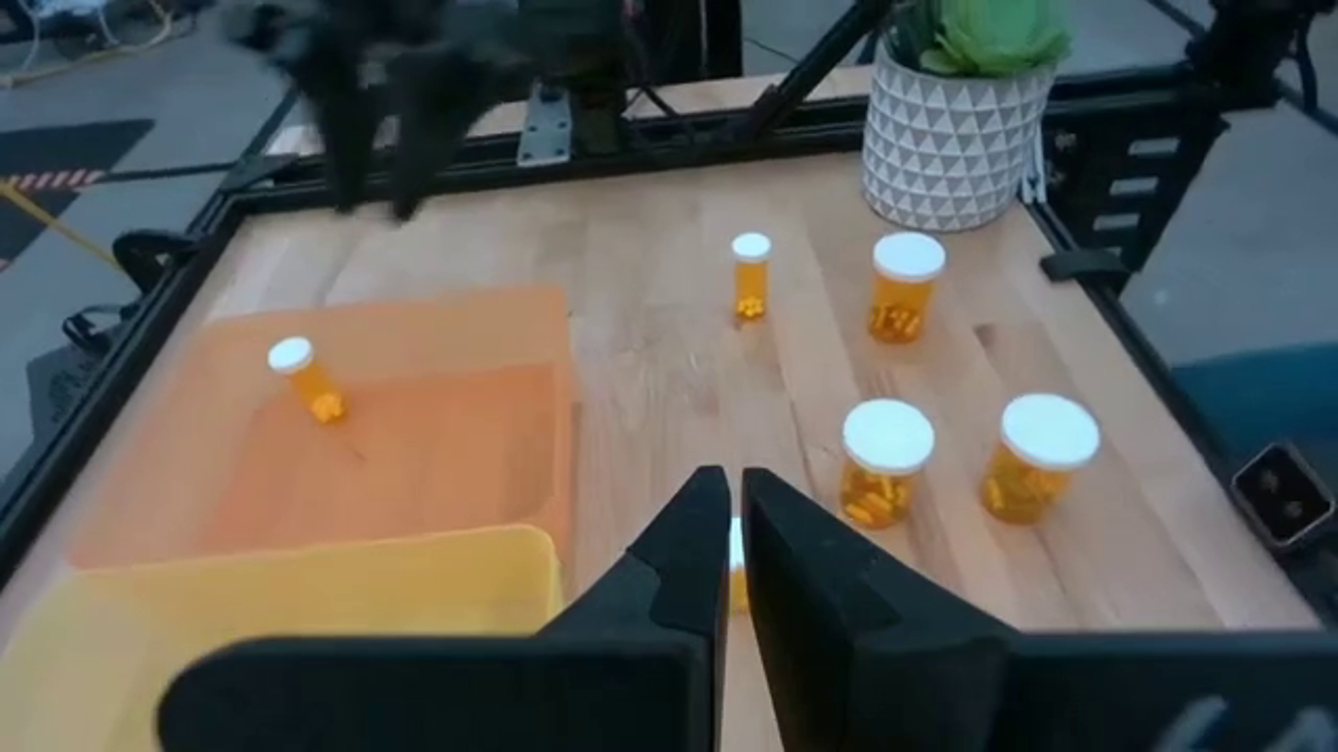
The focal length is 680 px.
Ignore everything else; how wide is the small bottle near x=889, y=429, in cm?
~3.7 centimeters
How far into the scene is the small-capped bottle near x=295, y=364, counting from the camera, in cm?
~42.6 centimeters
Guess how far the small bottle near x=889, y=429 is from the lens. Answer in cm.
~34.5 centimeters
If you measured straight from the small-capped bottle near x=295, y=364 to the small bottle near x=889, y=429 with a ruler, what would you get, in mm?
~360 millimeters
